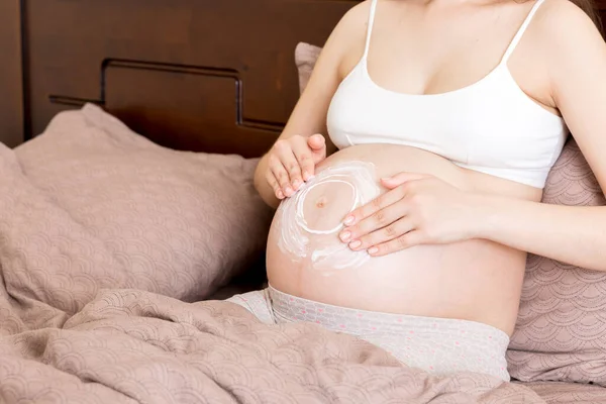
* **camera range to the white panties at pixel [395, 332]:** 1.6 meters
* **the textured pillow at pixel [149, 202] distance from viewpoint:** 2.0 meters
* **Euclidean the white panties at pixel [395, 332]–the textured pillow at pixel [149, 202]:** 0.5 meters
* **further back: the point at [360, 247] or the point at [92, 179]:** the point at [92, 179]
